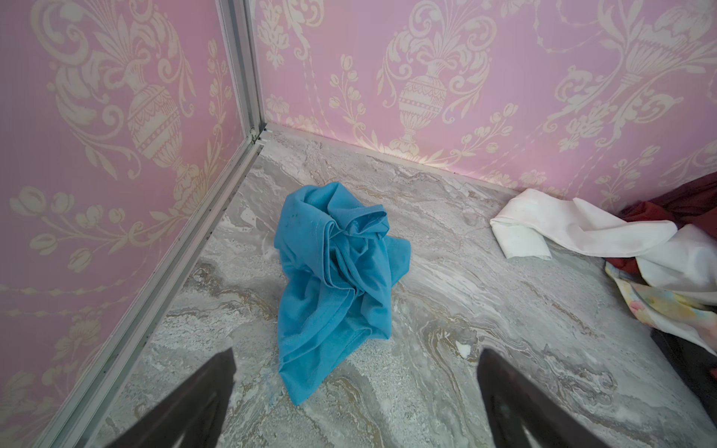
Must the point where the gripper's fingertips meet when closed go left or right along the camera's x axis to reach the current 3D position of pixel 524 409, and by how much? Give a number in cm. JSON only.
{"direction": "right", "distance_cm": 4.8}

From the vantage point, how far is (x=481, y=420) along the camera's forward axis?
0.975 feet

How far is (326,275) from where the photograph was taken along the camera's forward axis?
0.908 feet

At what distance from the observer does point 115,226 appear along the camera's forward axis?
0.953ft

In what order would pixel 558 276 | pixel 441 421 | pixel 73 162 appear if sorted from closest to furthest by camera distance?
pixel 73 162
pixel 441 421
pixel 558 276

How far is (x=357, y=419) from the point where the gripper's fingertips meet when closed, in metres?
0.24

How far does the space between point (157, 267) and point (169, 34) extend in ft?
0.96

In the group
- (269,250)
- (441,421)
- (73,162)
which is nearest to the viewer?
(73,162)

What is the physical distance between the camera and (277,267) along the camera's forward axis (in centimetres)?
35.7

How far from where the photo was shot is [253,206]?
0.41 m

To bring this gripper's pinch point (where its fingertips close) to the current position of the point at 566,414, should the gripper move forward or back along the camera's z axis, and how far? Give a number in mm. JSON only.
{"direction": "back", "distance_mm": 30}

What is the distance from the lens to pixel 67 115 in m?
0.22

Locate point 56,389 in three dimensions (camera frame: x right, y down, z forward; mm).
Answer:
(-314, 167, 264)

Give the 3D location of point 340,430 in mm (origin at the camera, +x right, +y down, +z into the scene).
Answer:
(-17, 212, 270)

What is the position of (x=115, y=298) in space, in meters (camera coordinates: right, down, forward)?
(-0.300, 0.091, 0.313)

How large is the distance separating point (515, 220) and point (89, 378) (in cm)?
64.0

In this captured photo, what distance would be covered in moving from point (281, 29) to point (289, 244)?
34.7cm

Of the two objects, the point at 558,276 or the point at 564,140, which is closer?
the point at 558,276

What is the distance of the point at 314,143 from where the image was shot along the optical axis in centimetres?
51.0

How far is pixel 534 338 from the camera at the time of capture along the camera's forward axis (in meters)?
0.36

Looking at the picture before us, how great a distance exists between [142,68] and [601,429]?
26.69 inches

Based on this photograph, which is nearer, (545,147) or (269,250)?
(269,250)

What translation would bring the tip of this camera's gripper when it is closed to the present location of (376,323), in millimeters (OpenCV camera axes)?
(24, 58, 191)

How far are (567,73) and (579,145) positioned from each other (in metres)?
0.14

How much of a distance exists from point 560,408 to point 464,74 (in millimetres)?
456

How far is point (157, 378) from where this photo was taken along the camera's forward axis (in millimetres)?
266

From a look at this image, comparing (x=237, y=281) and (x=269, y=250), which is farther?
(x=269, y=250)
